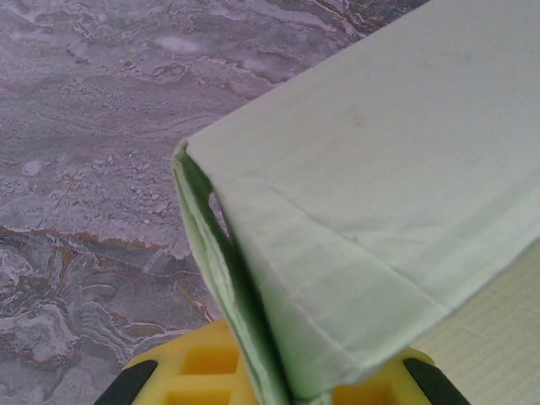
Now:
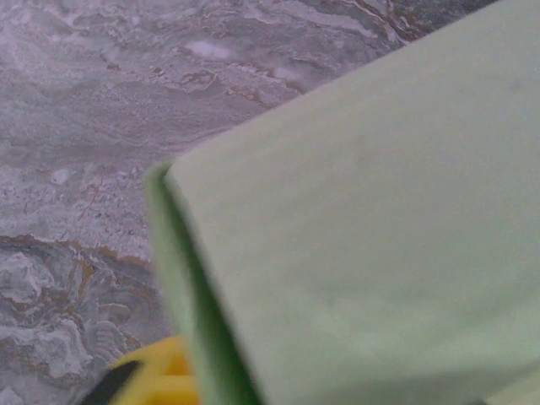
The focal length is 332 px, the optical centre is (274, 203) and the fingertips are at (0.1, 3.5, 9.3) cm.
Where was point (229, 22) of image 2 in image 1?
[196, 18]
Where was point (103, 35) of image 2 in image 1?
[68, 31]
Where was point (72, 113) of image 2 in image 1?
[40, 107]
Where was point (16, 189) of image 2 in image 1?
out of view
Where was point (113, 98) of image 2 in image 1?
[83, 91]
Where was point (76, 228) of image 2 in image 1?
[52, 216]
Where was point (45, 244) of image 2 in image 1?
[20, 234]
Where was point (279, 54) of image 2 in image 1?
[247, 47]
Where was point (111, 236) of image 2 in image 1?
[91, 222]
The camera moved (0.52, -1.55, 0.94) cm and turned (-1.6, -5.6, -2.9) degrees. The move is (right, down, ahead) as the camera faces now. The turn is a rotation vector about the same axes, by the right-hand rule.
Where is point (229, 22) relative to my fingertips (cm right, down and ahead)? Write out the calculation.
Match in image 1: (196, 18)
Lens distortion: small
Corrected for the turn = (196, 18) rotated by (1.6, 5.6, 2.9) degrees = (238, 6)
Parallax in y = 6 − 22 = -16 px
Pixels from centre = 6 − 203 = -197 px
Depth = (focal length × move down − pixels from centre × move ahead) ÷ parallax = (332 × (-1.55) − (-197) × 0.94) ÷ (-16) = (-514.6 − (-185.18)) ÷ (-16) = -329.42 ÷ (-16) = 20.6 cm
Right of the camera = (x − centre x) × depth ÷ focal length = (229 − 274) × 20.6 ÷ 332 = -2.8 cm
Down from the camera = (y − centre y) × depth ÷ focal length = (22 − 203) × 20.6 ÷ 332 = -11.2 cm
Offset = (right, down, depth) − fingertips = (-2.8, -11.2, 20.6) − (0.1, 3.5, 9.3) = (-2.9, -14.7, 11.3) cm
Between the fingers? no
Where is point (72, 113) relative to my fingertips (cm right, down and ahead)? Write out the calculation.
Match in image 1: (40, 107)
Lens distortion: small
Corrected for the turn = (40, 107) rotated by (1.6, 5.6, 2.9) degrees = (89, 93)
Parallax in y = 93 − 113 = -20 px
Pixels from centre = 93 − 203 = -110 px
Depth = (focal length × move down − pixels from centre × move ahead) ÷ parallax = (332 × (-1.55) − (-110) × 0.94) ÷ (-20) = (-514.6 − (-103.4)) ÷ (-20) = -411.2 ÷ (-20) = 20.6 cm
Right of the camera ≈ -12.7 cm
Down from the camera ≈ -5.6 cm
Offset = (right, down, depth) − fingertips = (-12.7, -5.6, 20.6) − (0.1, 3.5, 9.3) = (-12.8, -9.1, 11.3) cm
Between the fingers? no
